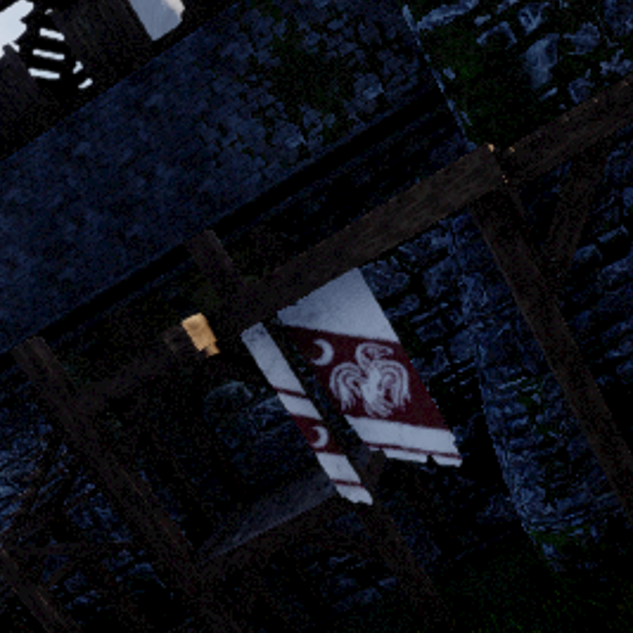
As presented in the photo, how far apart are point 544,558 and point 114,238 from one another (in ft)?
29.9

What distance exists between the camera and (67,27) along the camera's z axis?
15.0 metres

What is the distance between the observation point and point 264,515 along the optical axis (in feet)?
41.8

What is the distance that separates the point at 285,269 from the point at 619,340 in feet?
15.4

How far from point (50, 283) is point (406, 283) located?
628 centimetres

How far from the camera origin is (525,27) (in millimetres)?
10469

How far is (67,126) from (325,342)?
729cm

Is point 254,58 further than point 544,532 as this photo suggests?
Yes

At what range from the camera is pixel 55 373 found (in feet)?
38.3

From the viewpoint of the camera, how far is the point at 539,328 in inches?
323

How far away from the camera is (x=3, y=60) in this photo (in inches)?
603

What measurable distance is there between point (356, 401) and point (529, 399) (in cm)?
257

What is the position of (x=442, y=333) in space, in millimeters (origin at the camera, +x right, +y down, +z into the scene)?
(2369, 362, 13974)

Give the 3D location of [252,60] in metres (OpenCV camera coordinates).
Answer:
(-0.85, -3.91, 13.50)

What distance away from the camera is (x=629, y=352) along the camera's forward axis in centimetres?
991

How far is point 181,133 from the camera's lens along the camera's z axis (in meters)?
13.9

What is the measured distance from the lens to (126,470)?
11702mm

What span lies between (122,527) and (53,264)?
5289mm

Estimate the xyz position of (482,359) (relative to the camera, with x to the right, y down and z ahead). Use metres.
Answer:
(2.40, 0.64, 10.65)
